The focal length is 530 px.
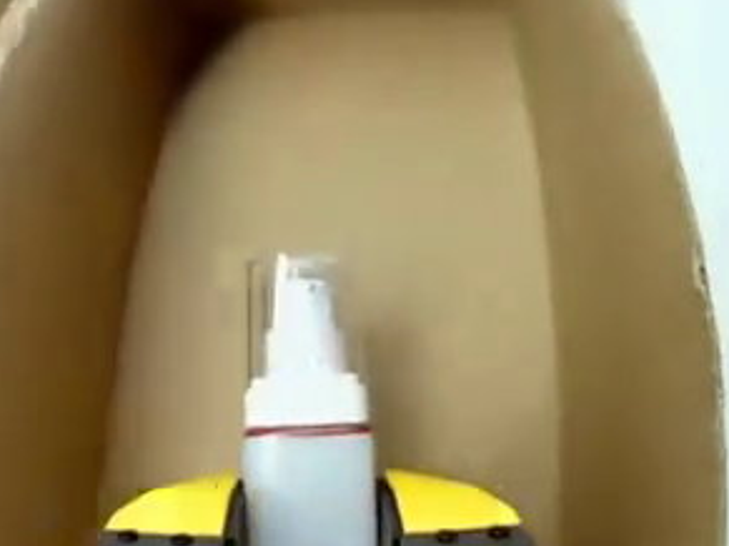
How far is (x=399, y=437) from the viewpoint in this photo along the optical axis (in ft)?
0.513

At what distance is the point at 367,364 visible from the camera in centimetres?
16.5

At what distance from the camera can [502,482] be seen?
0.488ft

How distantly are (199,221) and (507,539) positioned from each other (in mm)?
151

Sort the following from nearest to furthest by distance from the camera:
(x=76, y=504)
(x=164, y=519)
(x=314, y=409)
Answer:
(x=164, y=519) → (x=314, y=409) → (x=76, y=504)

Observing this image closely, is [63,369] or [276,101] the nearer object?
[63,369]

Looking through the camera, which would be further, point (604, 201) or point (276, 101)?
point (276, 101)

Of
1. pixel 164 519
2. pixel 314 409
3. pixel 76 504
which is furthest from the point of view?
pixel 76 504

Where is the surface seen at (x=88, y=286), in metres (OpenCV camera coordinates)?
(-0.090, 0.005, 0.158)

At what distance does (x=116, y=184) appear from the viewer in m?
0.173

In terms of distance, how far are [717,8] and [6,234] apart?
13.08 inches

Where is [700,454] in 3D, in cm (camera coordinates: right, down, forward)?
(6.0, 3.3, 7.7)

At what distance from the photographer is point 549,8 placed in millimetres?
149

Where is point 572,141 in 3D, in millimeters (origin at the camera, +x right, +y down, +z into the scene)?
(62, -38, 145)

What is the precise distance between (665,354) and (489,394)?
72 millimetres

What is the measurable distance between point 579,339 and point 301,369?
0.267 ft

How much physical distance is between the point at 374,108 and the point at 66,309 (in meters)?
0.132

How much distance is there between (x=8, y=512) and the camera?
0.372 feet

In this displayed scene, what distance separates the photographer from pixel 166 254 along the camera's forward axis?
184 mm

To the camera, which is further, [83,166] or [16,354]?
[83,166]

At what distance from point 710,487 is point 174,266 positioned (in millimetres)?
173

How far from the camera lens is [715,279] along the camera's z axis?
167 mm

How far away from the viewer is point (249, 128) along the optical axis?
0.199 metres
